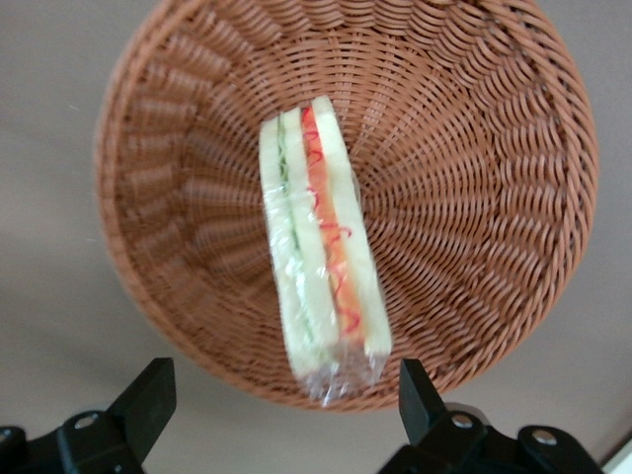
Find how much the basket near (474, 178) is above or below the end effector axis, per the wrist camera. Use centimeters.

It's 7.9 centimeters up.

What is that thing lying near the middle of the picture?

It looks like a sandwich in clear plastic wrap.

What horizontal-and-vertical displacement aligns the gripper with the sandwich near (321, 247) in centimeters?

1.4 centimeters right and 4.5 centimeters up, roughly.

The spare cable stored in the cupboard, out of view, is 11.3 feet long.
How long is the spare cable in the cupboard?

The spare cable is 11.3 feet long.

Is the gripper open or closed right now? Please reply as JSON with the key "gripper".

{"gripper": "open"}

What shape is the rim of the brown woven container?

The rim is round.

